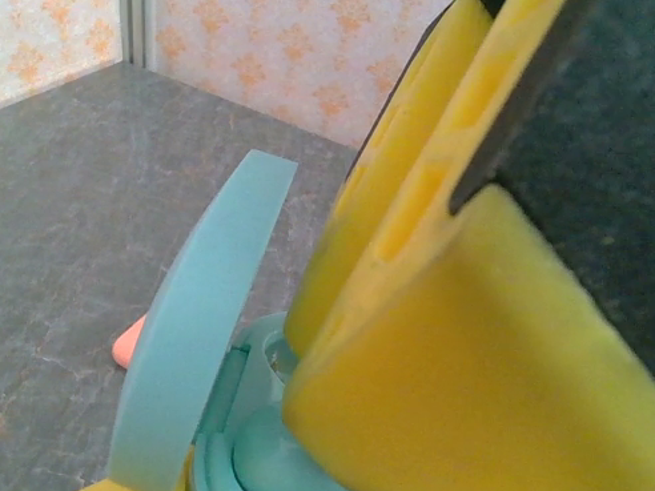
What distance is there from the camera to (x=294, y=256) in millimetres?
549

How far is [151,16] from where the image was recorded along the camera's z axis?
823 mm

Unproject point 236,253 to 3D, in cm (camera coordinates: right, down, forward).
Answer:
(-1.1, 0.1, 6.3)

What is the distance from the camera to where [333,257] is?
0.081 m

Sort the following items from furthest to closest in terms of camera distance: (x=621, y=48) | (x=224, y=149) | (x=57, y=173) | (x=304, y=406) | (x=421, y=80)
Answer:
(x=224, y=149) → (x=57, y=173) → (x=421, y=80) → (x=304, y=406) → (x=621, y=48)

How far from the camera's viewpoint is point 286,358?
0.325 ft

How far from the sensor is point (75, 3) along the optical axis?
72.5 centimetres

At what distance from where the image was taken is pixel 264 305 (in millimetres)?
484

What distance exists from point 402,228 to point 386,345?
0.012m

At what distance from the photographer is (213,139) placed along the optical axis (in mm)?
700

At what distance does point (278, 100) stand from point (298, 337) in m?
0.782

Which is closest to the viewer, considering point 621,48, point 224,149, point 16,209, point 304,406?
point 621,48

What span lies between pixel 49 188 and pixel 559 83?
1.991ft

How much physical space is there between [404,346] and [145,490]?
0.041 metres

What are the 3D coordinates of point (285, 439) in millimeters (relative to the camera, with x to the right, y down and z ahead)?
(-6, 28, 73)

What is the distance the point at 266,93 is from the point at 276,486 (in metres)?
0.809

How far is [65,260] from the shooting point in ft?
1.553

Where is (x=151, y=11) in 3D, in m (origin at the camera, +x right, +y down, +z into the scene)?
(-0.276, -0.365, 0.819)

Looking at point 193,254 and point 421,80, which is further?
point 421,80

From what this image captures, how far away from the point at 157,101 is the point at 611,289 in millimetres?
788

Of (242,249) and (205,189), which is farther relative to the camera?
(205,189)

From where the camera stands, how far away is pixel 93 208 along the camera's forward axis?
21.25 inches

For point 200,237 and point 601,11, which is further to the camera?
point 200,237
